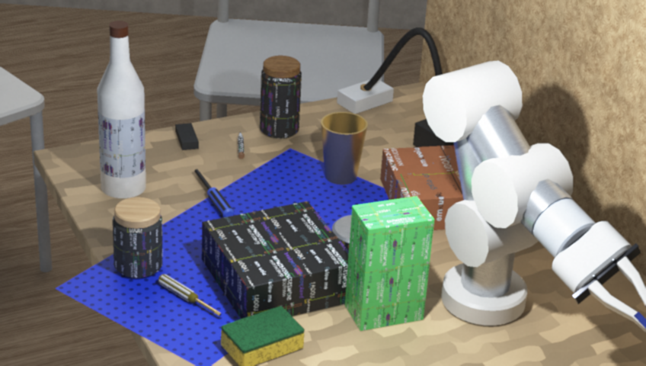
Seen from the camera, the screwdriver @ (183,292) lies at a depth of 201 cm.
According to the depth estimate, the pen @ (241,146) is 240 cm from the camera.
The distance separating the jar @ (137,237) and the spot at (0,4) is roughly 273 cm.
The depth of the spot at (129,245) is 202 cm.
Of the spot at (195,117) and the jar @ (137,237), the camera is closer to the jar @ (137,237).
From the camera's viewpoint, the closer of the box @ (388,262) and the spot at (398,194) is the box @ (388,262).
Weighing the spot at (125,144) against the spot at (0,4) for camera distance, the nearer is the spot at (125,144).
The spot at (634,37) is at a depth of 205 cm.
